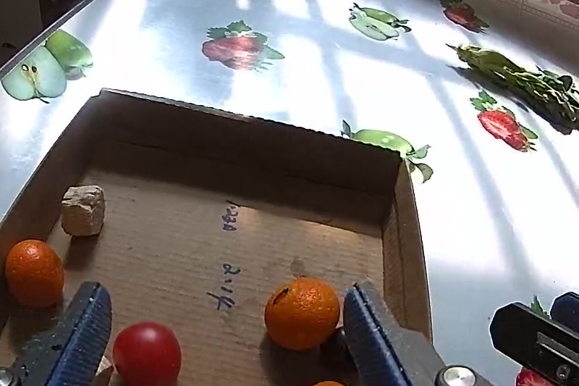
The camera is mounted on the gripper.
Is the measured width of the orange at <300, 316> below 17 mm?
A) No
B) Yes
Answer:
A)
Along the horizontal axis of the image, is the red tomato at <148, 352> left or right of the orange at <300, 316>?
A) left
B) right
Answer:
A)
